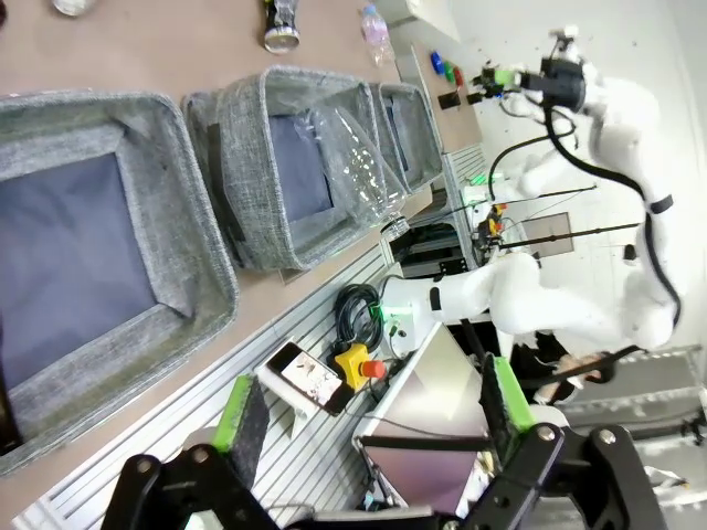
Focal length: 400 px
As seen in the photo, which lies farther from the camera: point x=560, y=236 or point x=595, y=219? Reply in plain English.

I think point x=595, y=219.

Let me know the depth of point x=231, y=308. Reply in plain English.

Looks like 13.8 inches.

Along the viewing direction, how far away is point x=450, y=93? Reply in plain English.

I'd say 72.3 inches.

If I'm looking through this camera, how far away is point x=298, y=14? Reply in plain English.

Roughly 24.9 inches.

